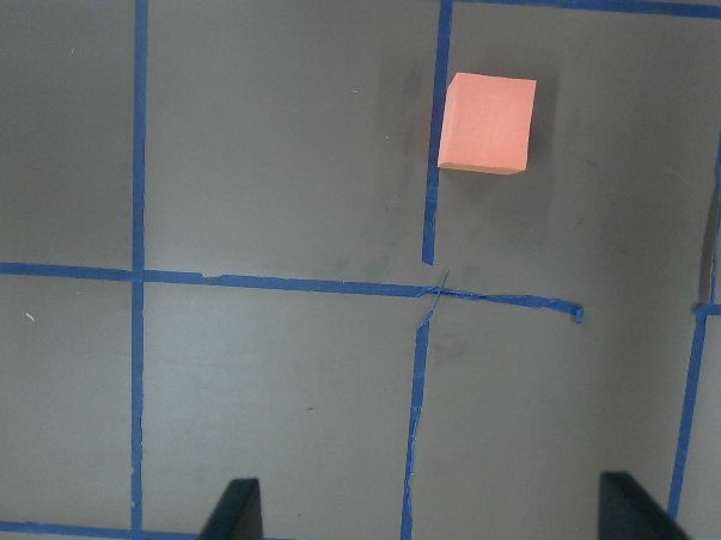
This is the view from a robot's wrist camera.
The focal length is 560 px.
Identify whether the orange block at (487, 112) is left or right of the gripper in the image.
Right.
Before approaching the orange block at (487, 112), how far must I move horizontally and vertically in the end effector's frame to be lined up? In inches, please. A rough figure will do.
2 in to the right and 6 in up.
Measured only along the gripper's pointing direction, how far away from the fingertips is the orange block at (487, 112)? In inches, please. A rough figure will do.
10 in.
